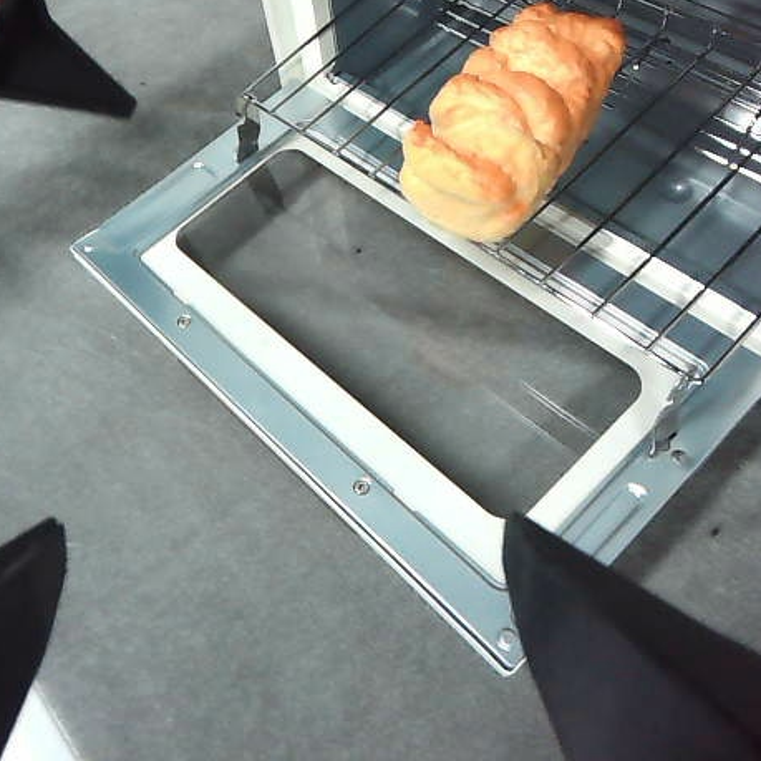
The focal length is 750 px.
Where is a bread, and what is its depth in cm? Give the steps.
Location: (511, 118)
Endpoints: (433, 219), (591, 16)
Size in the image = sqrt((591 - 433)**2 + (219 - 16)**2) = 257 px
Actual size ~ 10.1 cm
Depth = focal length * actual size / size in the image = 750 * 10.1 / 257 = 29.5 cm
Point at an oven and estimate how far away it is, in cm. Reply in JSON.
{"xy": [448, 383], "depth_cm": 35.9}
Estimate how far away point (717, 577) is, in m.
0.298
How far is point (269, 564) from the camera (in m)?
0.329
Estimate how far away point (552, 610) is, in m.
0.102
